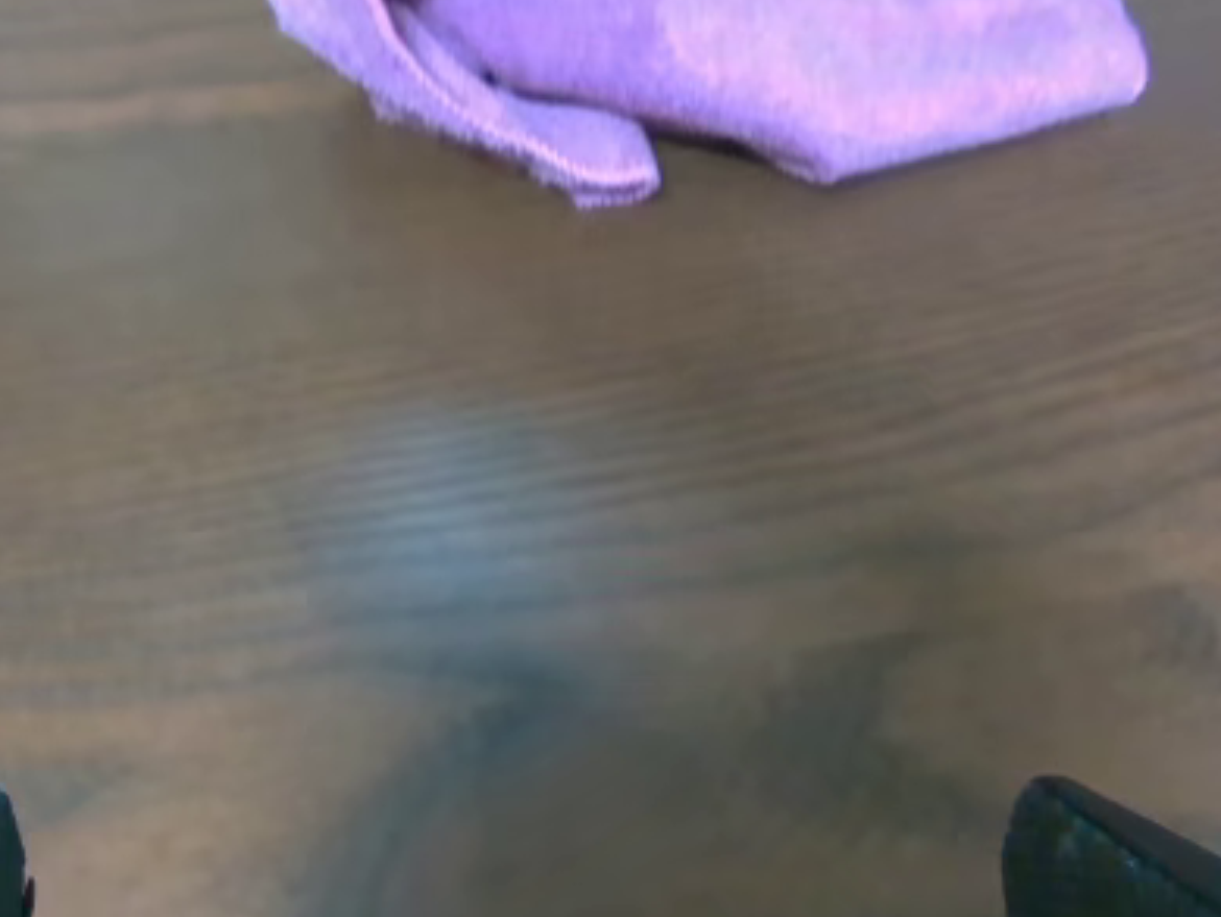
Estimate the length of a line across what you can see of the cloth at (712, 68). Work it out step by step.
Actual size ≈ 20.8 cm
Opposite edges: (339, 68), (1144, 68)
Size in pixels = 1144 − 339 = 805 px
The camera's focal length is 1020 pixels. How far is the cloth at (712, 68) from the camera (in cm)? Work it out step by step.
Depth = focal length × actual size / size in pixels = 1020 × 20.8 / 805 = 26.4 cm
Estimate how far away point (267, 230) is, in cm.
26.5
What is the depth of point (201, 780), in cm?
19.3
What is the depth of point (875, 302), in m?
0.245
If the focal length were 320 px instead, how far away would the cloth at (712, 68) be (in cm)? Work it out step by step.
Depth = focal length × actual size / size in pixels = 320 × 20.8 / 805 = 8.3 cm
